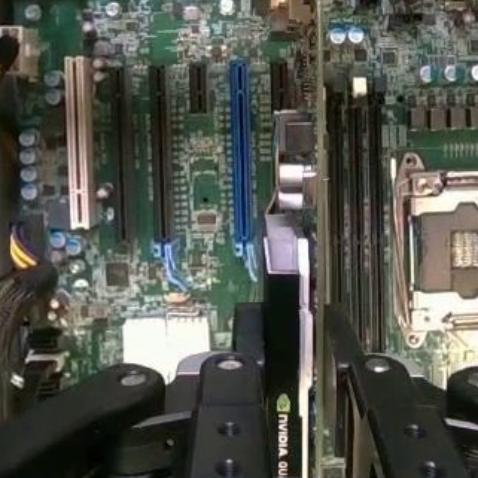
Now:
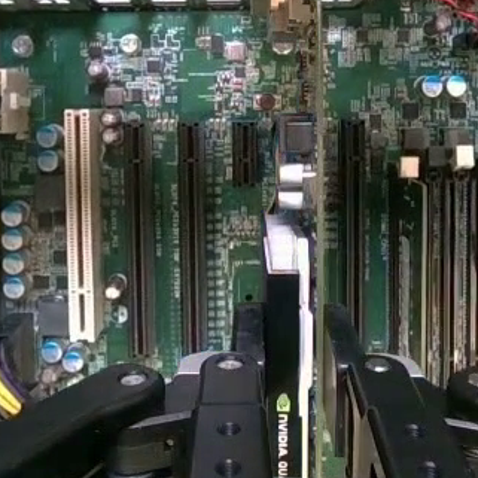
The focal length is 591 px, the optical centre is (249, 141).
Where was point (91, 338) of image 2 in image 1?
[87, 227]
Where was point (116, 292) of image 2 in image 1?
[105, 193]
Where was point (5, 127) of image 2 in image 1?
[21, 69]
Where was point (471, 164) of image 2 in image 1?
[364, 92]
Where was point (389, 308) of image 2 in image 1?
hidden
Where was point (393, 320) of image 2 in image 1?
hidden
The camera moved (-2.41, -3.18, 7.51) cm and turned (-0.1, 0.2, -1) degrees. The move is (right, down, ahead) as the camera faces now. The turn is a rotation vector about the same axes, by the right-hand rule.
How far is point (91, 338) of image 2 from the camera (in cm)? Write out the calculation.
Match in image 1: (87, 227)
Lens distortion: small
Corrected for the turn = (87, 227) rotated by (0.1, -0.2, 1) degrees = (83, 223)
Parallax in y = 223 - 338 = -115 px
Pixels from centre = 223 - 141 = 82 px
Depth = (focal length · move down - pixels from centre · move ahead) / parallax = (591 · (-3.18) - 82 · 7.51) / (-115) = (-1879.38 - 615.82) / (-115) = -2495.2 / (-115) = 21.7 cm
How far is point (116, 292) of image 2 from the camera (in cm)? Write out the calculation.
Match in image 1: (105, 193)
Lens distortion: small
Corrected for the turn = (105, 193) rotated by (0.1, -0.2, 1) degrees = (102, 189)
Parallax in y = 189 - 292 = -103 px
Pixels from centre = 189 - 141 = 48 px
Depth = (focal length · move down - pixels from centre · move ahead) / parallax = (591 · (-3.18) - 48 · 7.51) / (-103) = (-1879.38 - 360.48) / (-103) = -2239.86 / (-103) = 21.7 cm
